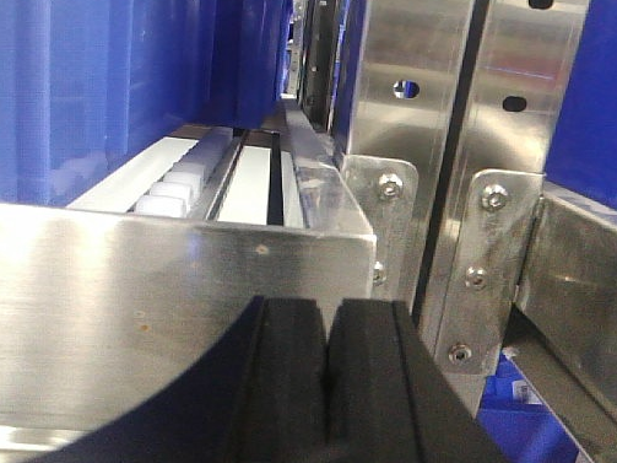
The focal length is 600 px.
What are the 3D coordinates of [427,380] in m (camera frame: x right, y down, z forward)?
(0.018, 0.022, 0.092)

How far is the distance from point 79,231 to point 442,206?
0.202 m

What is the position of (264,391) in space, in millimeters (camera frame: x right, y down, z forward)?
(-6, 23, 90)

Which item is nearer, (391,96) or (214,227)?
(214,227)

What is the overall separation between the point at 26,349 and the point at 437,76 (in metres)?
0.205

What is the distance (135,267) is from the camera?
0.575 ft

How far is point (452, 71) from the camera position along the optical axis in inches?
11.08

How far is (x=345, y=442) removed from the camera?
7.8cm

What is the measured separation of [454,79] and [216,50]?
38.1cm

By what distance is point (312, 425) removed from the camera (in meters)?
0.084

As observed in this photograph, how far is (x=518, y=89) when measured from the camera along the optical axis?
0.293m

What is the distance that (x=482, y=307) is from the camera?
344mm

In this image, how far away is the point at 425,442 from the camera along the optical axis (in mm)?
77

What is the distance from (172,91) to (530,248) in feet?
0.865

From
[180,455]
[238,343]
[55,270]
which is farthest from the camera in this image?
[55,270]

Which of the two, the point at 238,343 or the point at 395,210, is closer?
the point at 238,343

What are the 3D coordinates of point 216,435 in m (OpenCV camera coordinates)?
(-0.011, 0.024, 0.073)

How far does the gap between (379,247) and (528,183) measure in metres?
0.085

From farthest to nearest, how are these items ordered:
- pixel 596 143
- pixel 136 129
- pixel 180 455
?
pixel 596 143
pixel 136 129
pixel 180 455

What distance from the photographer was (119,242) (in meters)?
0.173

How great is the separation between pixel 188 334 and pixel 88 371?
0.035 metres

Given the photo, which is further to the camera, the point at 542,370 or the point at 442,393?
the point at 542,370

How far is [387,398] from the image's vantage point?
0.087 m
